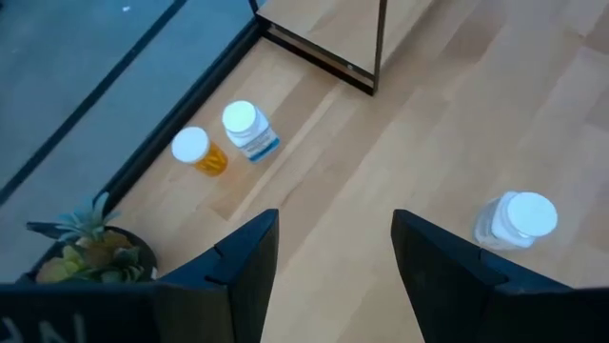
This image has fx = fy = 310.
<question>Estimate the camera-relative 3D coordinates of the white bottle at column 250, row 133. Units: m. Axes: x right, y down, z forward.</question>
<answer>(-0.064, -0.046, 0.347)</answer>
<question>Where does the potted plant lie, in m, relative to the point between the gripper's closed fingertips? Use camera axes x right, y down, z forward.</question>
<answer>(-0.218, 0.060, 0.194)</answer>
